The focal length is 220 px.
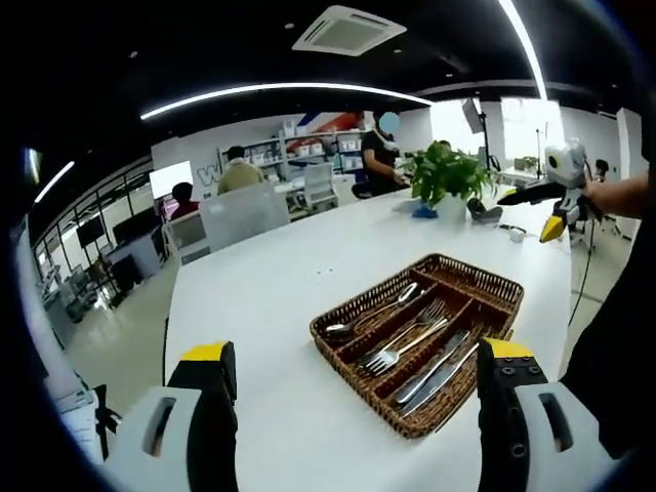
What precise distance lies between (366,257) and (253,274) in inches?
14.16

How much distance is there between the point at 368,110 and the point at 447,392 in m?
6.842

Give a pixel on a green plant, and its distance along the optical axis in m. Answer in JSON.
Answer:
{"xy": [447, 178], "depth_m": 0.707}

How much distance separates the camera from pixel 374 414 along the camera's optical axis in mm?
229

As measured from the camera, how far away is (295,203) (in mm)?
3162

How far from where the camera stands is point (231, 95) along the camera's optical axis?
116.33 inches

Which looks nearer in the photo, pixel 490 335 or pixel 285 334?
pixel 490 335

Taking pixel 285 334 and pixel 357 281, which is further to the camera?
pixel 357 281

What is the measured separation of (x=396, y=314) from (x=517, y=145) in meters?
5.612

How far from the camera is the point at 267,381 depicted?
290 mm

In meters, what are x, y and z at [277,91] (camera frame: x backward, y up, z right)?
(-3.486, 3.416, -1.495)

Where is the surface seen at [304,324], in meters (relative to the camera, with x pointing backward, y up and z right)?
(-0.419, -0.146, -0.087)

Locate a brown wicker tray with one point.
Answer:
(423, 343)

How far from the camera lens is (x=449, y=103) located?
162.56 inches

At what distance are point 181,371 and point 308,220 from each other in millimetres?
1078

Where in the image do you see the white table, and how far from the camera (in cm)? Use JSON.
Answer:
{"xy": [267, 309], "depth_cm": 47.6}

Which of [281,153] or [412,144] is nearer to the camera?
[281,153]

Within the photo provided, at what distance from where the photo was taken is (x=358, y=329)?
38.2 cm

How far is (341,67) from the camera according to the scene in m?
2.809

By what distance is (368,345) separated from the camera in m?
0.331
